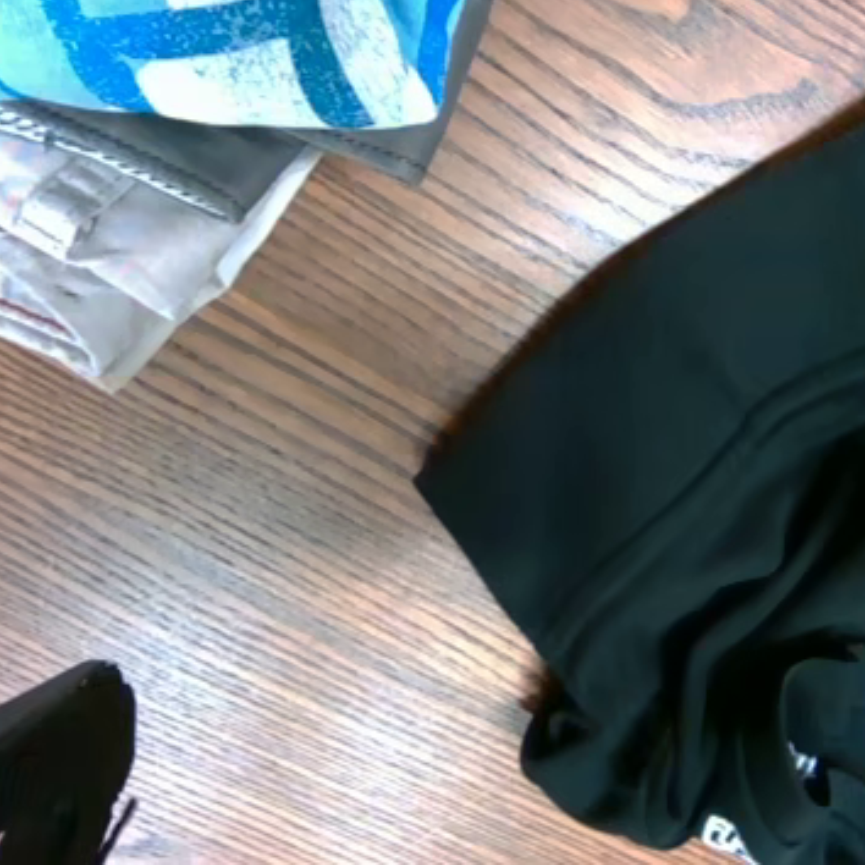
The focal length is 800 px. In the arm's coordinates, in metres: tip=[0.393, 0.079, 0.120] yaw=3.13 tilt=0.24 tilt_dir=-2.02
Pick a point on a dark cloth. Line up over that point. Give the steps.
Dark cloth: pixel (856, 465)
Going straight down, the gripper lands at: (464, 449)
Gap right in the image ≈ 0.105 m
Gap up in the image ≈ -0.004 m
Image right, in the arm's axes = (cos(yaw), sin(yaw)) = (cos(3.13), sin(3.13)) = (-1.000, 0.012)
Image up, in the arm's axes = (-sin(yaw), cos(yaw)) = (-0.012, -1.000)
Move = gap right × image right + gap up × image up = 0.105 × (-1.000, 0.012) + (-0.004) × (-0.012, -1.000) = (-0.105, 0.005) m
Target = tip + move = (0.393, 0.079) + (-0.105, 0.005) = (0.288, 0.084) m
Distance to move = √((-0.105)² + 0.005²) = 0.105 m
Lined up before moving (within 0.02 m)? 0.105 ≥ 0.02, so no
